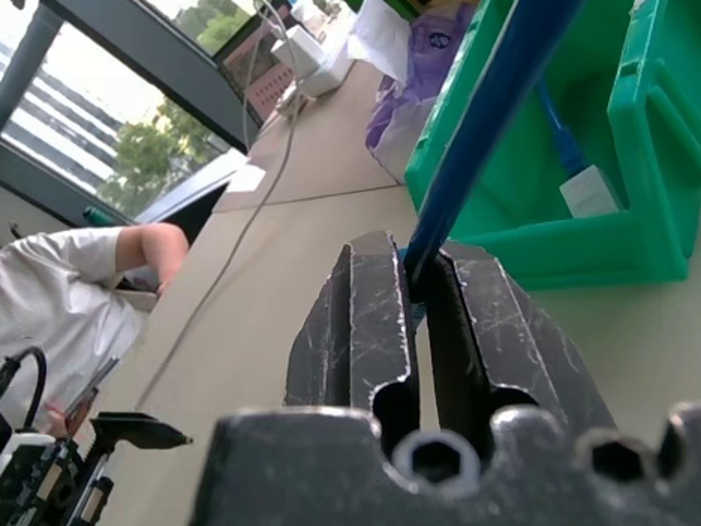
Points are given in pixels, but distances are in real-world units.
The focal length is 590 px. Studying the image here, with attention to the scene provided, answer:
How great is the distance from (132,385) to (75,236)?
54.1 cm

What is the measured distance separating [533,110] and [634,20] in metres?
0.114

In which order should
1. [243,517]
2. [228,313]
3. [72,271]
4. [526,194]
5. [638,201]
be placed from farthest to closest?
[72,271]
[228,313]
[526,194]
[638,201]
[243,517]

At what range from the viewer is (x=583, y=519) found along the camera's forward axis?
41mm

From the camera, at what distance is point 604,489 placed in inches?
1.68

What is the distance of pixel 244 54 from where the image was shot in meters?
1.183

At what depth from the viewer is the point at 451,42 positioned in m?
0.410

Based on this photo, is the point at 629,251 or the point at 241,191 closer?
the point at 629,251

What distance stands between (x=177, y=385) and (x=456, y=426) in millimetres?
541

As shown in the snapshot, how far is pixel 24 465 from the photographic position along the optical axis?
33.4 centimetres

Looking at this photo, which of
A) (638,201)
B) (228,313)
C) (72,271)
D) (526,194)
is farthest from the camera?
(72,271)

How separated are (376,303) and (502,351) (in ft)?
0.055

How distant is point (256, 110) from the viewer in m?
1.271

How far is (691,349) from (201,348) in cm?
46.0

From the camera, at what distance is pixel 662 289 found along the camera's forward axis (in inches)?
9.34

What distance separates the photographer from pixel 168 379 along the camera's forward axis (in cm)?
59.8

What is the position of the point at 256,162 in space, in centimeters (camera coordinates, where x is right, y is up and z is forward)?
(-12.7, 13.9, 80.5)

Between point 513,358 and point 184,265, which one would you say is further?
point 184,265

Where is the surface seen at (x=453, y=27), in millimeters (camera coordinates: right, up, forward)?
(78, 177, 428)

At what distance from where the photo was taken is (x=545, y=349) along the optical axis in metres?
0.067

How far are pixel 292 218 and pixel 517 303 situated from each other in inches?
21.09

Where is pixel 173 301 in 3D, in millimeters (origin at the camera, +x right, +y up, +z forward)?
(-218, -47, 733)

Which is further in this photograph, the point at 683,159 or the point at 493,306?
the point at 683,159
